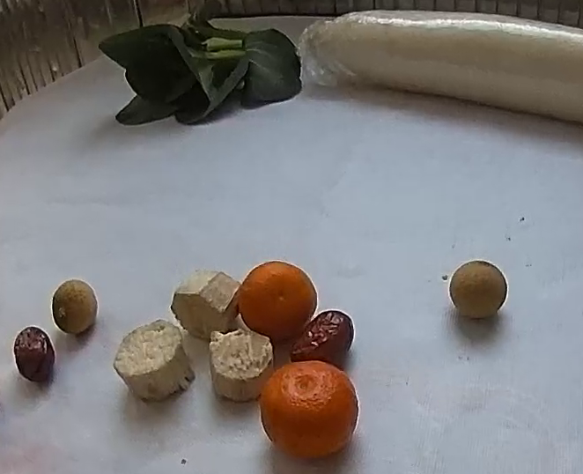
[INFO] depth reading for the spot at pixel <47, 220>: 34.5 cm
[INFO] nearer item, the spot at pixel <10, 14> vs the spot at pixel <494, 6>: The spot at pixel <494, 6>
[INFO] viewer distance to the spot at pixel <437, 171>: 31.1 cm
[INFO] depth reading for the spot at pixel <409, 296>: 23.3 cm
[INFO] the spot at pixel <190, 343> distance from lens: 23.3 cm
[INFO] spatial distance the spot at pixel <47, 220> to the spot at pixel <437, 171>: 25.2 cm
